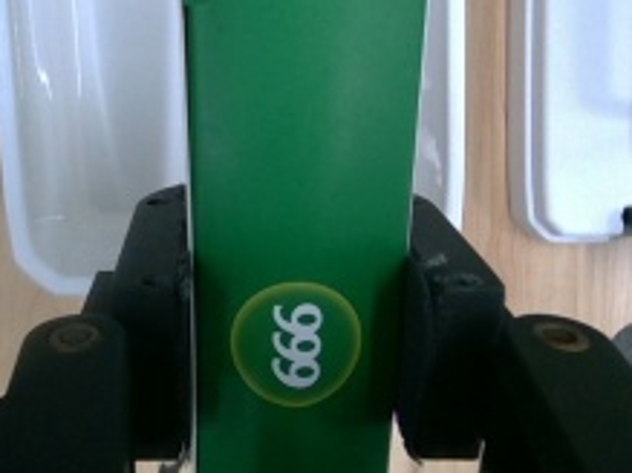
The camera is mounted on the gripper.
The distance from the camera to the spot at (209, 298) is 8.5 cm.
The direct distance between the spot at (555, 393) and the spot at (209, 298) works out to 4.3 cm.
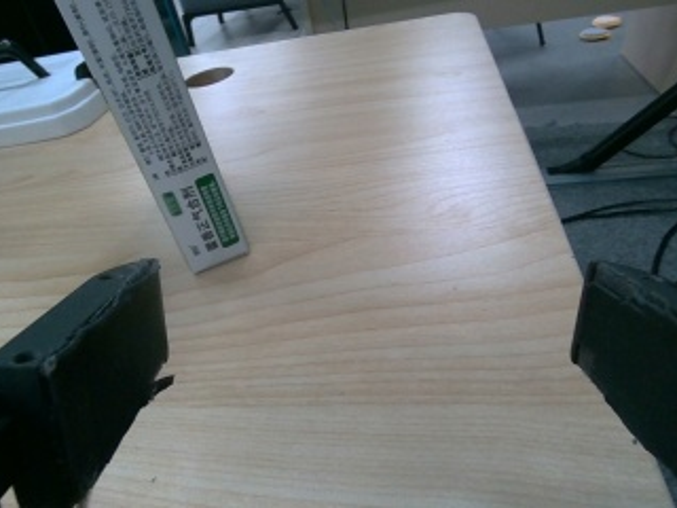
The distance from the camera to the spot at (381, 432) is 13.7 cm.
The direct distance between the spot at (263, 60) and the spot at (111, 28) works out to 30.7 cm.
